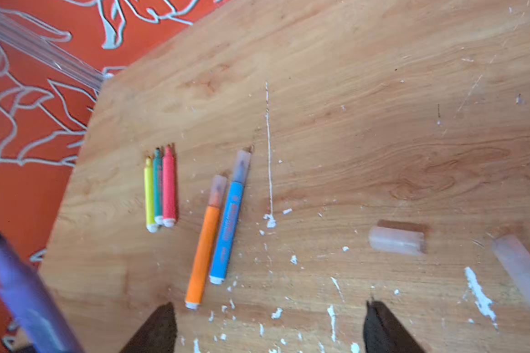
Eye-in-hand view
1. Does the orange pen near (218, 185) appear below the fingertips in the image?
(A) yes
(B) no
B
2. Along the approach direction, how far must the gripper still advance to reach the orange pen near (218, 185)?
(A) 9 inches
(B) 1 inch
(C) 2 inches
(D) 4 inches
A
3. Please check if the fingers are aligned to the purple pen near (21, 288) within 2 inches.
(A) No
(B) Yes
A
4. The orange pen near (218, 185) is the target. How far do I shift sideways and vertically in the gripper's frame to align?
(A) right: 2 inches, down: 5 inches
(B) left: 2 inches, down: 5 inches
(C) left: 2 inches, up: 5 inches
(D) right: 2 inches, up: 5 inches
B
